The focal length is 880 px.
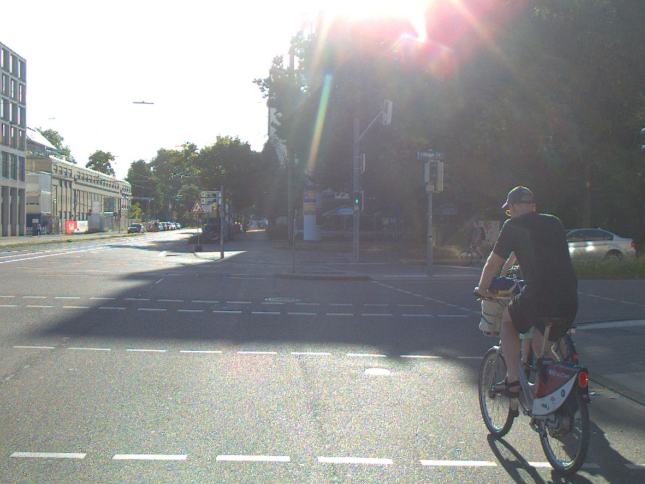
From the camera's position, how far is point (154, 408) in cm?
760

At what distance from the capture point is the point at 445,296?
19803mm

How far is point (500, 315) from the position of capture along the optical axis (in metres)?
6.78

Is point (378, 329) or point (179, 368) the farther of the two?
point (378, 329)

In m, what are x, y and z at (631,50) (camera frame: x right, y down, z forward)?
(18.12, -10.71, 52.26)

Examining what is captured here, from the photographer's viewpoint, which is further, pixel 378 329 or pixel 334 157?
pixel 334 157

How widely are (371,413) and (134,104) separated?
49.8 metres

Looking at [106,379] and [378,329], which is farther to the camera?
[378,329]

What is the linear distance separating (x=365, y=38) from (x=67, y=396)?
131 ft

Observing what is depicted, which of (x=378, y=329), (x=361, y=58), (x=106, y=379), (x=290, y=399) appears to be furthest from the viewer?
(x=361, y=58)

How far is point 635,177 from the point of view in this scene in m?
42.0

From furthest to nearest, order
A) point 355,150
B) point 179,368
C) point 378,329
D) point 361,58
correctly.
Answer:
point 361,58 > point 355,150 > point 378,329 > point 179,368

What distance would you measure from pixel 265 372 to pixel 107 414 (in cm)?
250

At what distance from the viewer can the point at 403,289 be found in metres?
21.2

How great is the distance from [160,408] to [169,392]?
719 millimetres

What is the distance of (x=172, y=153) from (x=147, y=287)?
58873 mm

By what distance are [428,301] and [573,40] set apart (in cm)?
2999

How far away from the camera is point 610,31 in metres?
42.1

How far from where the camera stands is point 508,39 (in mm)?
41785

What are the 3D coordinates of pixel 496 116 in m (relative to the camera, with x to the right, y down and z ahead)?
(8.15, -5.60, 41.62)

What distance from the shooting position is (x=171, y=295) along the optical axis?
745 inches

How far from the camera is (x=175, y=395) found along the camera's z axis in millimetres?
8253

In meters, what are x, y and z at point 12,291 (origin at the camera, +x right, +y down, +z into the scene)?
(-6.73, 1.02, 18.95)
